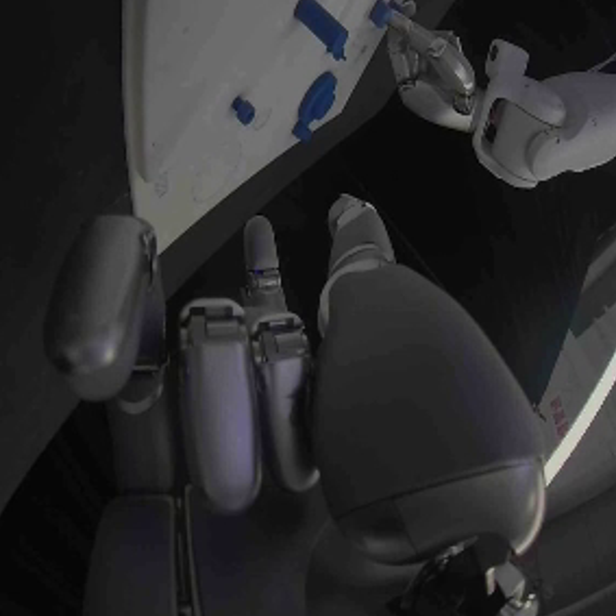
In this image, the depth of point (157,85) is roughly 113 mm.
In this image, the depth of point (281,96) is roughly 240 mm.
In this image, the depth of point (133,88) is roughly 111 mm.
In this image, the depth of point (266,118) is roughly 251 mm.
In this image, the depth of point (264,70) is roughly 182 mm.
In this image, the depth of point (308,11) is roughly 151 mm.
